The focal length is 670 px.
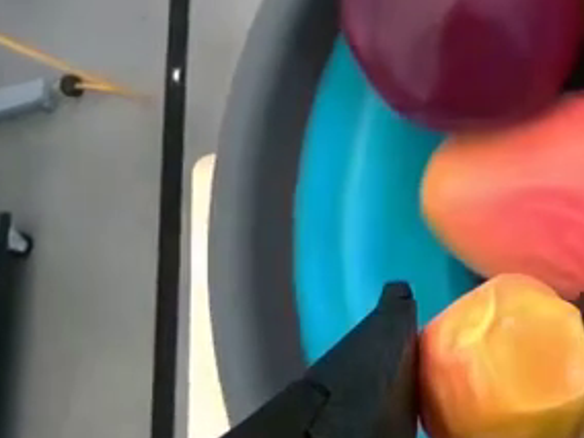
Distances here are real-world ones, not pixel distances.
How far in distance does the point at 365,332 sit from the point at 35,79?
2066mm

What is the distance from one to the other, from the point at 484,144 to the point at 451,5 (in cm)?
3.3

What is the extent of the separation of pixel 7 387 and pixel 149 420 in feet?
1.608

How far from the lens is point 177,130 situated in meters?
1.640

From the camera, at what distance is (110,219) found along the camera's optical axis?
1.721 meters

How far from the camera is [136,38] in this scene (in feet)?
5.866

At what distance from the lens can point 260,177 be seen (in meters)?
0.141

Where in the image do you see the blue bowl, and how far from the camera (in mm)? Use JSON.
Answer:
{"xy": [340, 132], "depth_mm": 147}

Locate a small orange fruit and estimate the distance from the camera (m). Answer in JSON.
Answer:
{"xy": [511, 383], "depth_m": 0.084}

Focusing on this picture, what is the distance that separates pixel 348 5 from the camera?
125mm

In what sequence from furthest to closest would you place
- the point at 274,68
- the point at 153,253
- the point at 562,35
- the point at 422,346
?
the point at 153,253 > the point at 274,68 > the point at 562,35 > the point at 422,346

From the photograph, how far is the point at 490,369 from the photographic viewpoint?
0.280ft

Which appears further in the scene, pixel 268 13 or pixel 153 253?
pixel 153 253

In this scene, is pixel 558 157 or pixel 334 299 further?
pixel 334 299

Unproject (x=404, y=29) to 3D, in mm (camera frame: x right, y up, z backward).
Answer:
(20, 34, -117)

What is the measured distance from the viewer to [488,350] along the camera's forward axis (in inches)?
3.40

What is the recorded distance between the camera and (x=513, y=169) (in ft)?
0.421

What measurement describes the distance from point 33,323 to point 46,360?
10.7cm

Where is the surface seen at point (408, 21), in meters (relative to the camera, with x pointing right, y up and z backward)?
(0.021, 0.035, -0.116)
